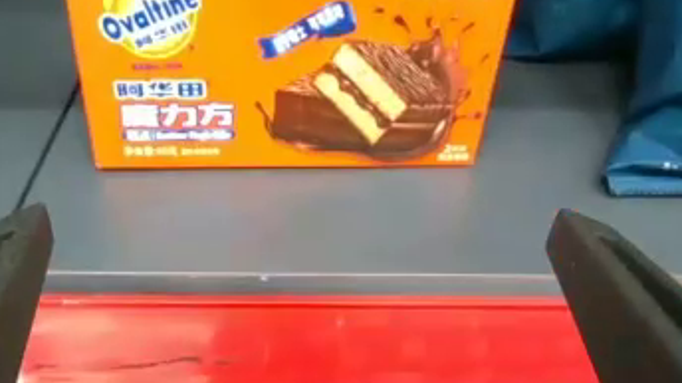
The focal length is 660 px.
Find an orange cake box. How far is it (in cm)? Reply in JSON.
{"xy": [290, 32], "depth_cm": 27.3}
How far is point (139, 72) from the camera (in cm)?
27.7
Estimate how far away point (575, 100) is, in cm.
36.1
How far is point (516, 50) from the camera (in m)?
0.396
